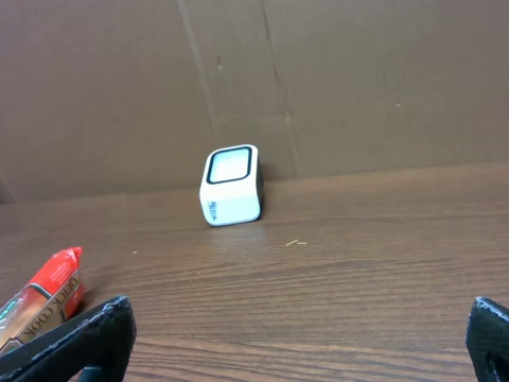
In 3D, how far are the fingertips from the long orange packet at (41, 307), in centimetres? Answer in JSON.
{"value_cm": 38.4}
